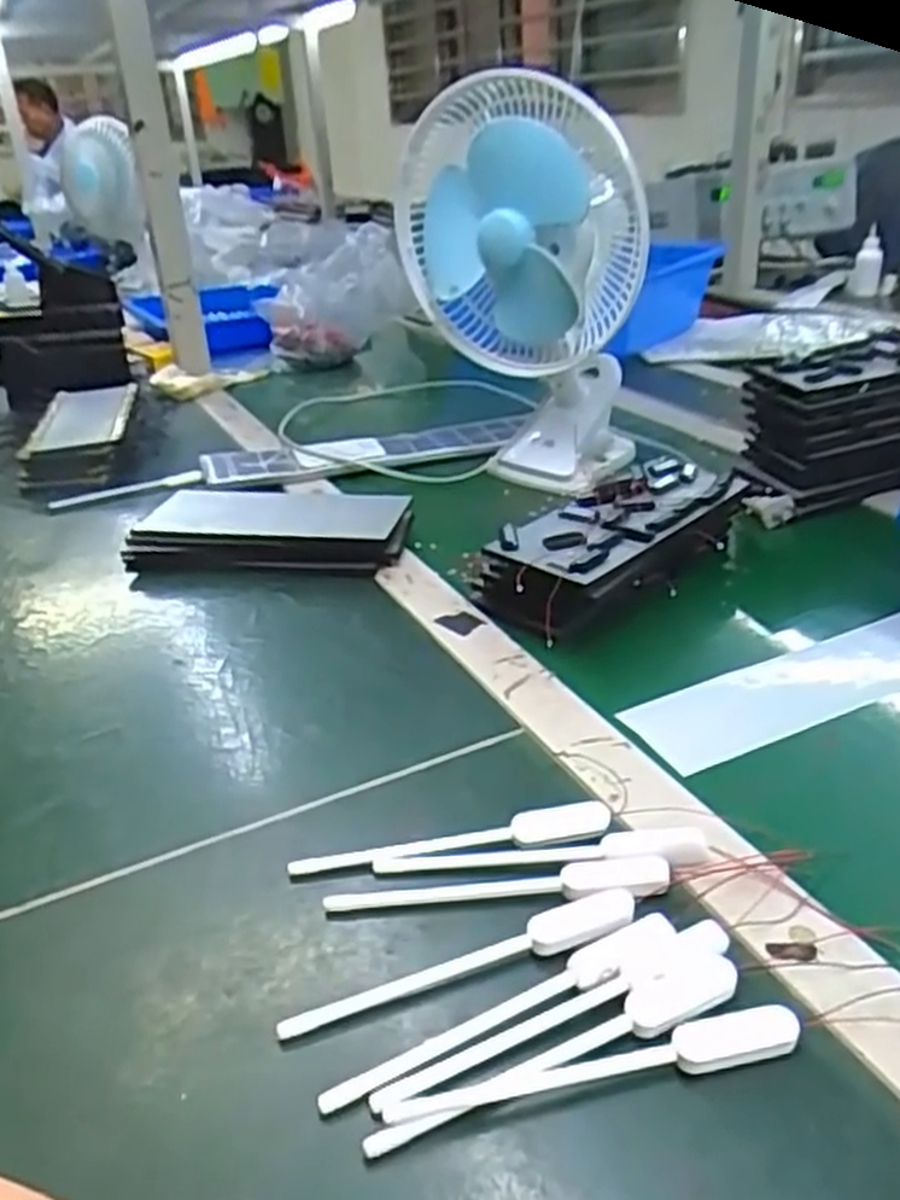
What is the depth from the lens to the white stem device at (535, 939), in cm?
35.3
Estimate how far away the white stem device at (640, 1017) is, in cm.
31.6
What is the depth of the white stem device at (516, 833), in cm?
41.5
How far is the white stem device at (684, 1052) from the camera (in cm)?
31.3
